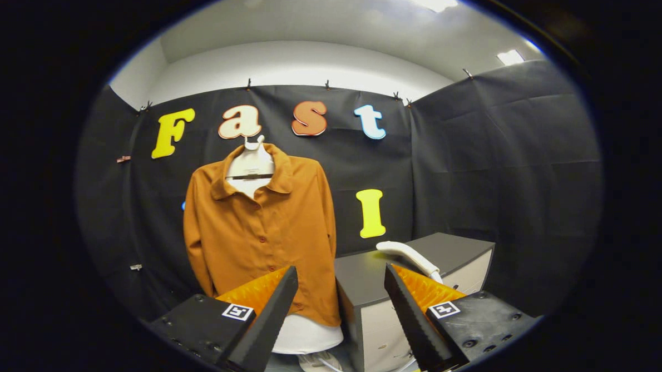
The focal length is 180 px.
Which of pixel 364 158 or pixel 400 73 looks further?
pixel 400 73

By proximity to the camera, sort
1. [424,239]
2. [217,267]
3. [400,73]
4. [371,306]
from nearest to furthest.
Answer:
[371,306]
[217,267]
[424,239]
[400,73]

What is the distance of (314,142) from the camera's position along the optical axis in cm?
100.0

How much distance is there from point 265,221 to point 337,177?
2.072 ft

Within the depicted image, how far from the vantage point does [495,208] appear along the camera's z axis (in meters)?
0.71

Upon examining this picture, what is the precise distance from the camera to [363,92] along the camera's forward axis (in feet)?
3.82

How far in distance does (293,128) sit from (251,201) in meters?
0.67

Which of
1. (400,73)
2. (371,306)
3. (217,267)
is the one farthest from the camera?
(400,73)

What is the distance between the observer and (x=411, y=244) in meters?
0.62

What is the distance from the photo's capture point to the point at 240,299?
78mm

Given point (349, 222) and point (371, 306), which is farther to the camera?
point (349, 222)

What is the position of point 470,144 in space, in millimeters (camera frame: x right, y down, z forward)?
(855, -311, 860)

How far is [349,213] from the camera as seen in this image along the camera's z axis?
3.340 feet

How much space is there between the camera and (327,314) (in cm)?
41.6

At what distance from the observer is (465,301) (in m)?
0.06

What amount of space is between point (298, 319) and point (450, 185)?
1.16 m

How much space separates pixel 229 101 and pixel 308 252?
3.551 feet

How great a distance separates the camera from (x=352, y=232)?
101.1cm

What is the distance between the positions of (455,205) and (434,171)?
306 mm

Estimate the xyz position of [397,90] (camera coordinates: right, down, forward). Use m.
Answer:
(0.571, -0.978, 1.332)

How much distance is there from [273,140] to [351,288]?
0.86 meters

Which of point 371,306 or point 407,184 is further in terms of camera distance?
point 407,184

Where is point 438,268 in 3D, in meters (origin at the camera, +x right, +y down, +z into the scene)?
(0.294, 0.259, 0.389)
